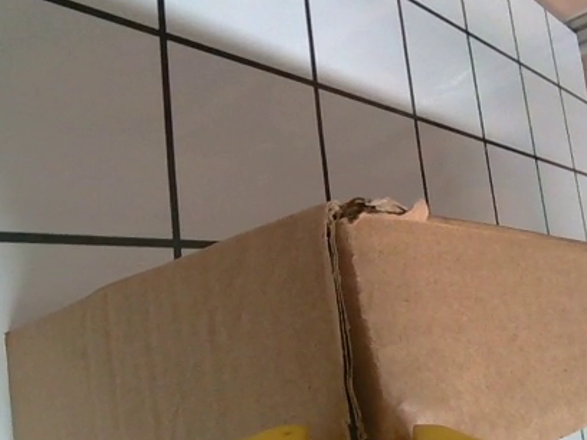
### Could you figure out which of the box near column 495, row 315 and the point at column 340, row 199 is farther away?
the point at column 340, row 199

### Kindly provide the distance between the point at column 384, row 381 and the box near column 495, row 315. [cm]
approximately 4.3 cm

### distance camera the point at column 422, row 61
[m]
approximately 0.433 m

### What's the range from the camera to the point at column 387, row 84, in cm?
approximately 39.5 cm

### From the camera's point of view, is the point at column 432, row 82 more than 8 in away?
yes

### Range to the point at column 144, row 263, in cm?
approximately 24.5 cm

